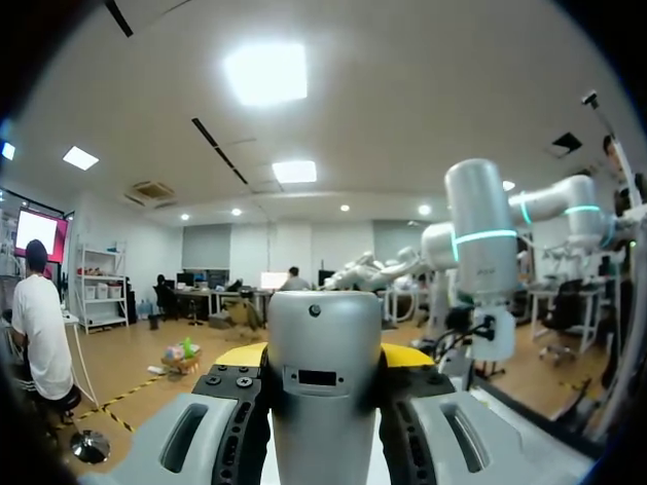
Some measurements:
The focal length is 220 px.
- Determine whether the spot at (389, 103) is located at a distance greater than 2 ft from the camera.
- yes
- What's the depth to the probe located at (323, 399), in feet?
- approximately 0.2 ft
- From the camera's point of view, which is nearer: the spot at (258, 135) or the spot at (279, 70)?
- the spot at (279, 70)
